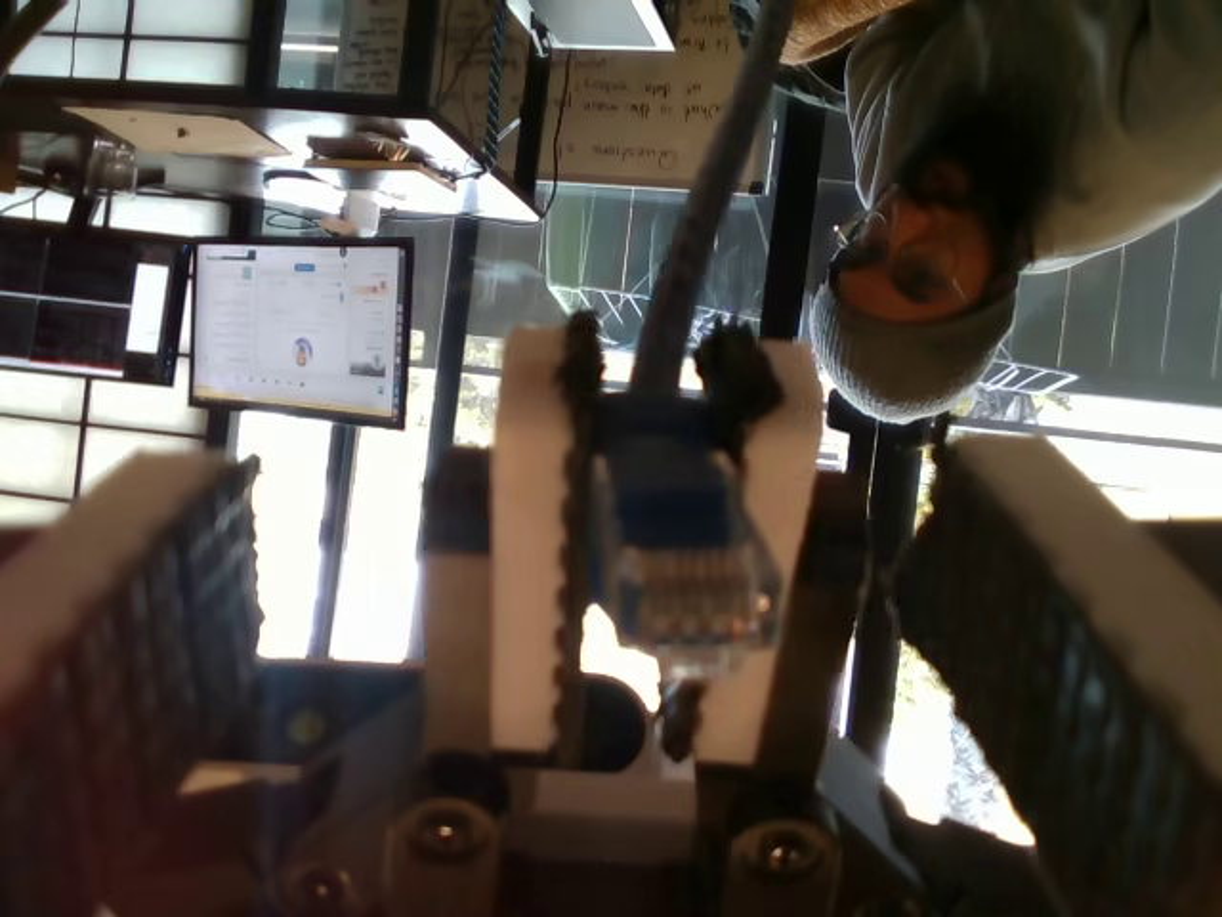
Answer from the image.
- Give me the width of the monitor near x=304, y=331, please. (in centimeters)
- 32.5 cm or so.
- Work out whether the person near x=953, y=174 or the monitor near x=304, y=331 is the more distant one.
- The monitor is further.
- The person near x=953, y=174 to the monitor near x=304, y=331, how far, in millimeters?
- Straight line: 1294 mm.
